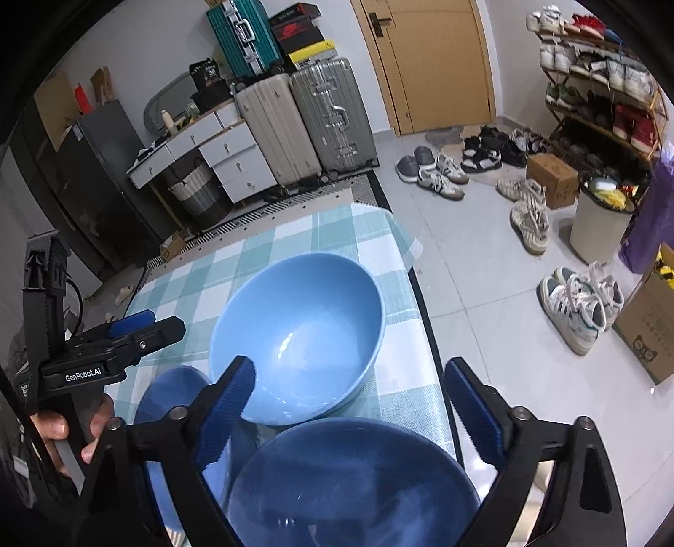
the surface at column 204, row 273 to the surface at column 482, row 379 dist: 800 millimetres
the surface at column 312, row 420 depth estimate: 172 millimetres
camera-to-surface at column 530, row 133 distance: 1262 millimetres
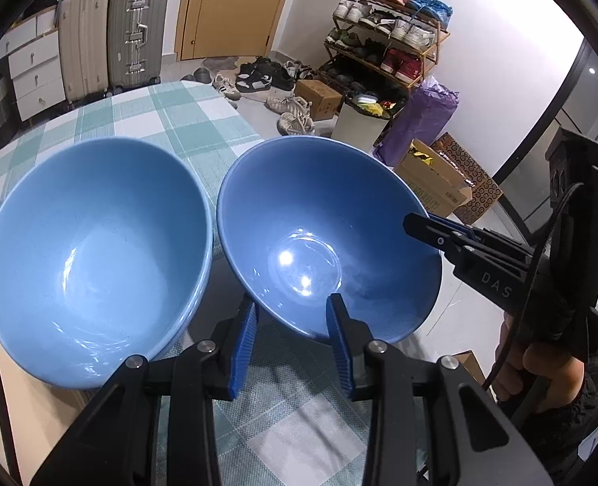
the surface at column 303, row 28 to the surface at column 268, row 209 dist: 2708 millimetres
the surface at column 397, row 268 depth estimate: 208 millimetres
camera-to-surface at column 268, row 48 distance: 2150 millimetres
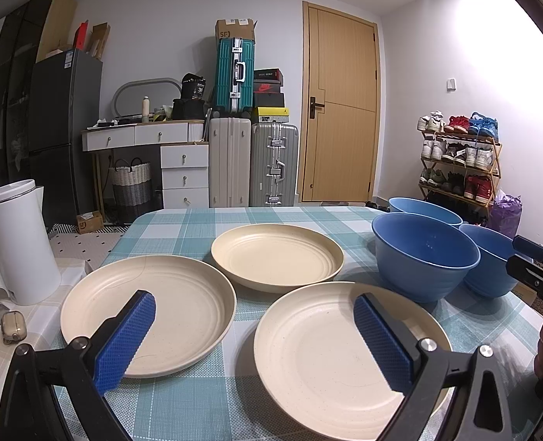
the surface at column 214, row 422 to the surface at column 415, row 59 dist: 3352 millimetres
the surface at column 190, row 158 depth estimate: 1898 millimetres
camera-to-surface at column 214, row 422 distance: 150 millimetres
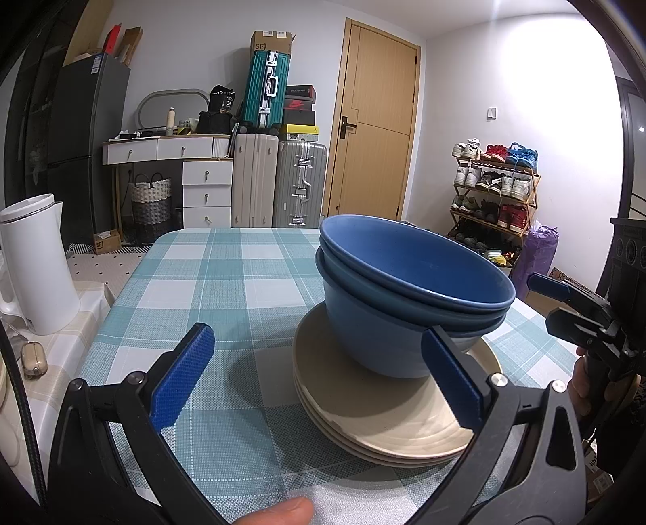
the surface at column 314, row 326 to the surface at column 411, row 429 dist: 150 millimetres
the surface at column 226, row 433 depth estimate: 166 millimetres
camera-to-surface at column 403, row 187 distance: 3050 millimetres
